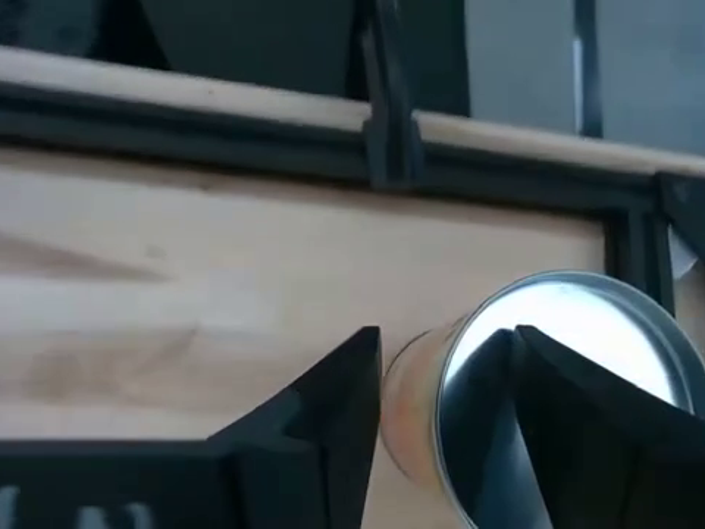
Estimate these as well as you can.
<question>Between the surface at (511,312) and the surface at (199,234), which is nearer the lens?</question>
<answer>the surface at (511,312)</answer>
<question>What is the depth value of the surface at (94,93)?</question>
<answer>About 218mm.</answer>
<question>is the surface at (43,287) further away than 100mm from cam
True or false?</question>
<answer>true</answer>
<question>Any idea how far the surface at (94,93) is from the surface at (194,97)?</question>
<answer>Estimated: 41mm.</answer>
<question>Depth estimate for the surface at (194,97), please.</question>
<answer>Roughly 221mm from the viewpoint.</answer>
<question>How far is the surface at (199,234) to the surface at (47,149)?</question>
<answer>About 73mm.</answer>
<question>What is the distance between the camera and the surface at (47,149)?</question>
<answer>Depth: 215mm.</answer>
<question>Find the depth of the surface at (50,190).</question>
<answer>I'd estimate 211mm.</answer>
